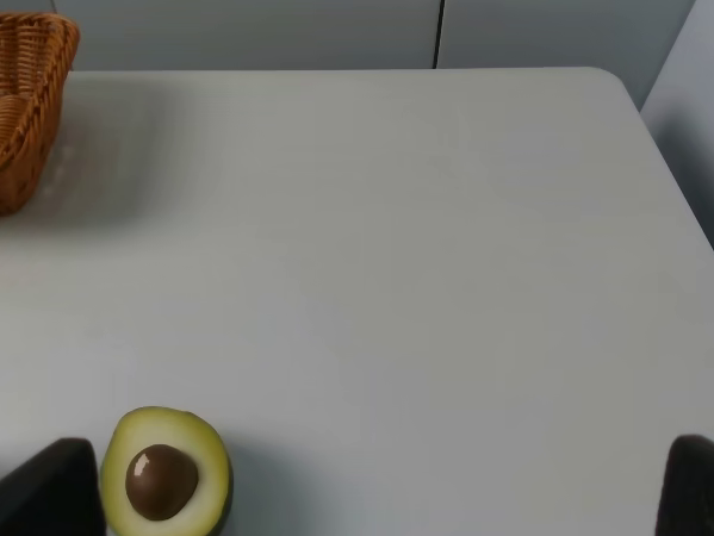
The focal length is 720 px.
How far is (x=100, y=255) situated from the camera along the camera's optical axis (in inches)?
19.48

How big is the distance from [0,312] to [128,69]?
0.33m

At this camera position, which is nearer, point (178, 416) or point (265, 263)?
point (178, 416)

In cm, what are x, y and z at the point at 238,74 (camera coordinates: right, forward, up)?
(-10.6, 64.7, 17.3)

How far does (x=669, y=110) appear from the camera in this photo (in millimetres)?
702

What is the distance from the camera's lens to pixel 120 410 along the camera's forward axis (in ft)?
1.36

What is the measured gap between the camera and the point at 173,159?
56.6 centimetres

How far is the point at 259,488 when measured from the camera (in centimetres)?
38.7

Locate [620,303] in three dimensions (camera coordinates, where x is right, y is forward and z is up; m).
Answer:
(0.175, 0.483, -0.023)

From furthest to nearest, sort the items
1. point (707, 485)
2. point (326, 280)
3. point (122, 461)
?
point (326, 280), point (122, 461), point (707, 485)

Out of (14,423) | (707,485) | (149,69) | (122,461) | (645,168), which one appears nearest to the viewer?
(707,485)

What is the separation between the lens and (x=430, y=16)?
0.67 m

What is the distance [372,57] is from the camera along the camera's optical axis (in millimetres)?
702

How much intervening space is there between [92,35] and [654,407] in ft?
1.88

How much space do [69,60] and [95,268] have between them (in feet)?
0.59

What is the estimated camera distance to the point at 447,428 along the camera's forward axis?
0.41 metres

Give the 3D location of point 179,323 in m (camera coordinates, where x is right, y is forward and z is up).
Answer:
(-0.114, 0.458, -0.035)

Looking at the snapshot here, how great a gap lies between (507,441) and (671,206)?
250 mm

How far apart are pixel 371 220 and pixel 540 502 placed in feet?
0.75

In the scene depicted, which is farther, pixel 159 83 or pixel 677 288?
pixel 159 83

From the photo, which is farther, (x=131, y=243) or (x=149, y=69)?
(x=149, y=69)

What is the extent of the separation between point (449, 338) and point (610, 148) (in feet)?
0.81

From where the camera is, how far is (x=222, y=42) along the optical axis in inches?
26.99
